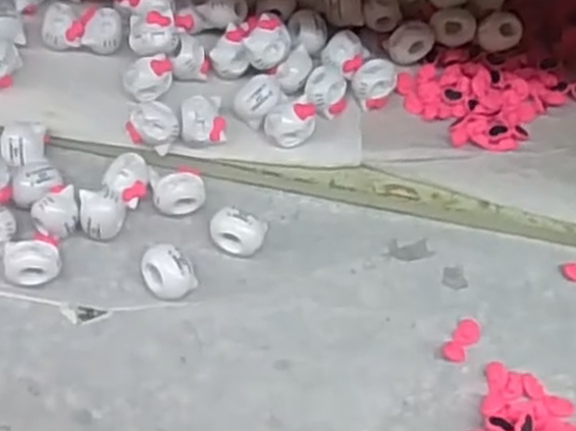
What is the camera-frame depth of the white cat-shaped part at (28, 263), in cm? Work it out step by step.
Edge pixels: (1, 262), (62, 262)
Actual span across the view ≈ 2.8 cm
Span in pixels = 62 - 1 = 61 px
Focal length ≈ 810 px
Depth = focal length * actual span / span in pixels = 810 * 2.8 / 61 = 37.2 cm
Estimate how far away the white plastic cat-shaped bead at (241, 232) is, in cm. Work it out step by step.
Edge pixels: (209, 222), (263, 243)
Actual span across the view ≈ 2.8 cm
Span in pixels = sqrt((263 - 209)^2 + (243 - 222)^2) = 58 px
Depth = focal length * actual span / span in pixels = 810 * 2.8 / 58 = 39.1 cm
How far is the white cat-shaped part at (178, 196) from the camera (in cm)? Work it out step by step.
Edge pixels: (152, 193), (206, 193)
Actual span across the view ≈ 2.7 cm
Span in pixels = 206 - 152 = 54 px
Depth = focal length * actual span / span in pixels = 810 * 2.7 / 54 = 40.5 cm
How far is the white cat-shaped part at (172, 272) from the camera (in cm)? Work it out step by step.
Edge pixels: (140, 271), (194, 271)
Actual span across the view ≈ 2.5 cm
Span in pixels = 194 - 140 = 54 px
Depth = focal length * actual span / span in pixels = 810 * 2.5 / 54 = 37.5 cm
